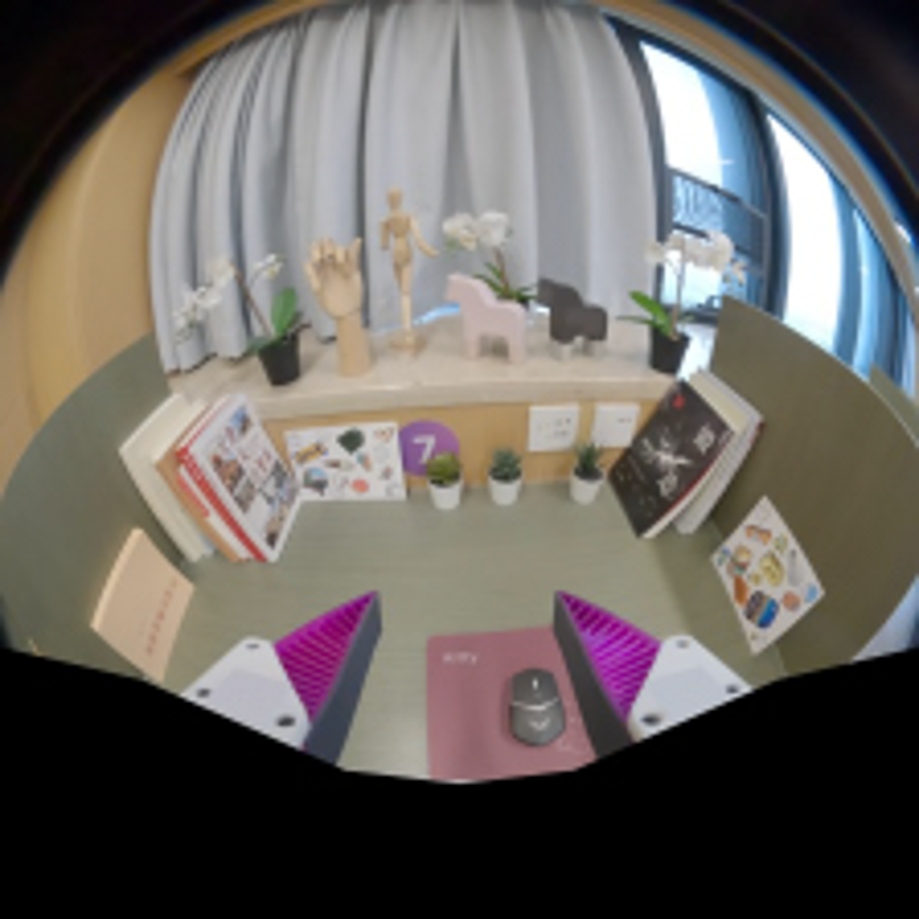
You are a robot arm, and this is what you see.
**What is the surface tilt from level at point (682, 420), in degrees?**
64 deg

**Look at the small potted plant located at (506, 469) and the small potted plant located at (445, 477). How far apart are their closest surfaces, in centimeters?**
5.4 cm

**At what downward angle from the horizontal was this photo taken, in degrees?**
37 deg

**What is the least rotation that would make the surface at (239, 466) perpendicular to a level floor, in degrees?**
14 deg

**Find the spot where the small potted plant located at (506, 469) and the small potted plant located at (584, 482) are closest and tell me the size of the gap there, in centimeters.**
9.6 cm

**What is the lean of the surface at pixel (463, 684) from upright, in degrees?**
89 deg

